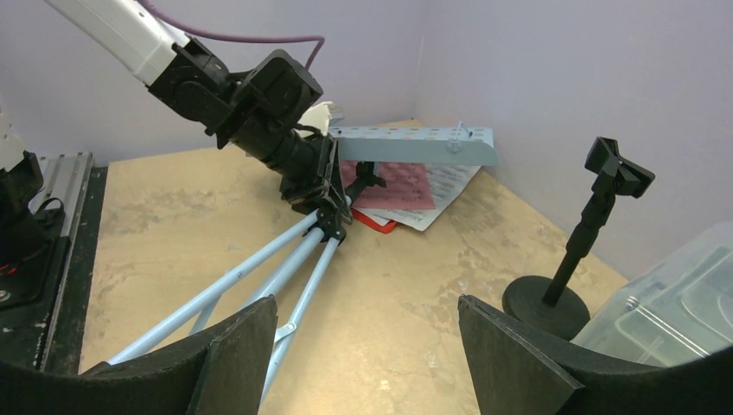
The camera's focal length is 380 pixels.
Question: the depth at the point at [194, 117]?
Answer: roughly 40.6 cm

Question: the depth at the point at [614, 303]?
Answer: roughly 25.7 cm

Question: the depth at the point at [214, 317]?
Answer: roughly 45.8 cm

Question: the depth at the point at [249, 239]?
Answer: roughly 57.6 cm

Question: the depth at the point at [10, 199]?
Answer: roughly 43.7 cm

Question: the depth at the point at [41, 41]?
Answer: roughly 61.1 cm

